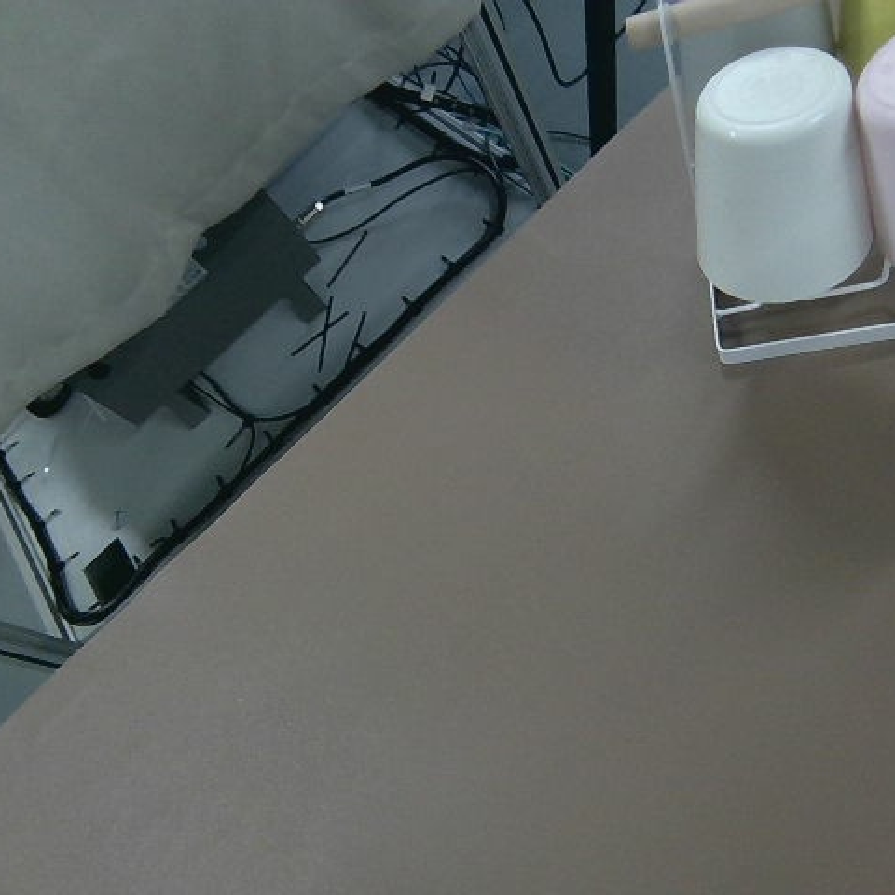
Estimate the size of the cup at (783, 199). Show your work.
Real span ≈ 10.5 cm
Edges: (777, 49), (787, 300)
Apparent span = sqrt((787 - 777)^2 + (300 - 49)^2) = 251 px
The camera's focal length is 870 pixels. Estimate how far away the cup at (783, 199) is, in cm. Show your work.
Depth = focal length * real span / apparent span = 870 * 10.5 / 251 = 36.4 cm
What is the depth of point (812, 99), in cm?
33.7
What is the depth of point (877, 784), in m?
0.368
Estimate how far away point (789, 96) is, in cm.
34.2
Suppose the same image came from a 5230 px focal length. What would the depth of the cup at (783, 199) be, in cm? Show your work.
Depth = focal length * real span / apparent span = 5230 * 10.5 / 251 = 218.8 cm
